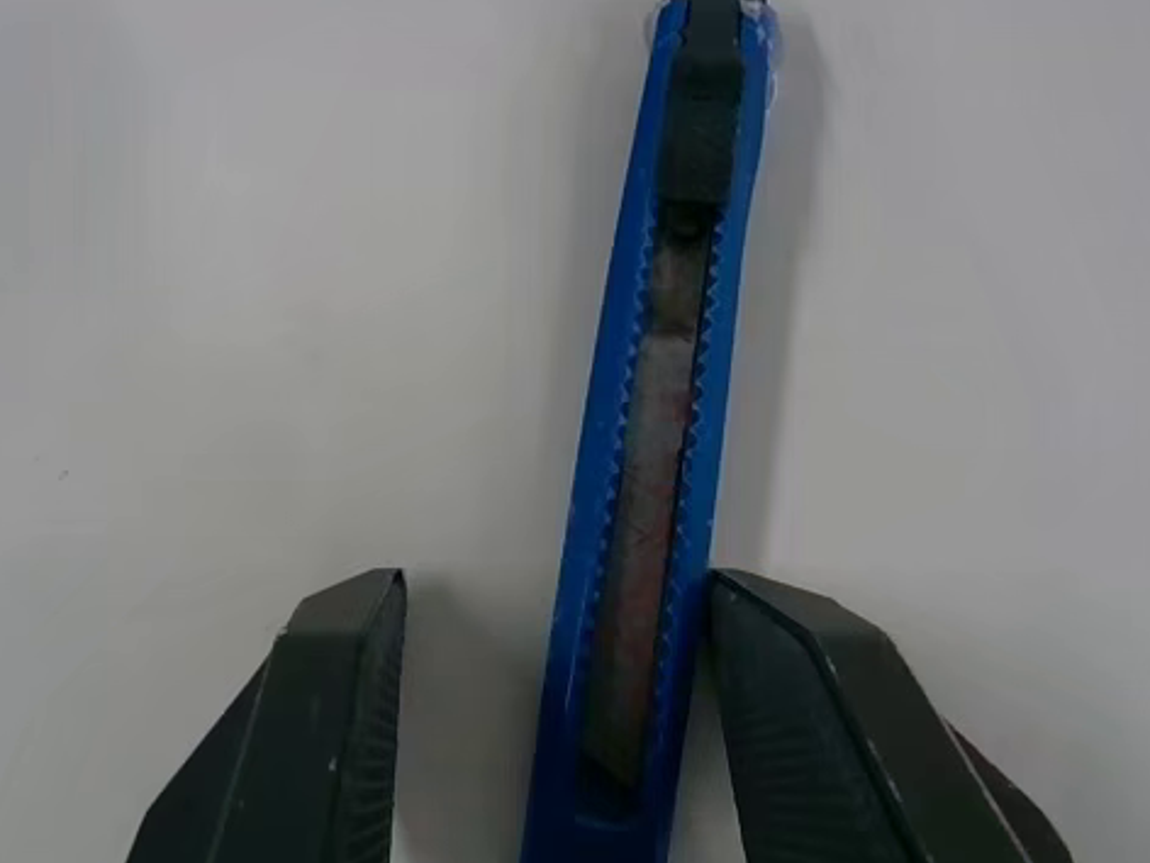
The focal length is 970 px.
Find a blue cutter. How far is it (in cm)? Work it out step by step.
Pixel: (656, 474)
Endpoints: (579, 448), (719, 468)
Size in the image = √((719 - 579)² + (468 - 448)²) = 141 px
Physical size ≈ 1.4 cm
Depth = focal length × physical size / size in the image = 970 × 1.4 / 141 = 9.6 cm
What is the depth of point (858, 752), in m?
0.068
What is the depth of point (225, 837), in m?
0.063
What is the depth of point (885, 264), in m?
0.102
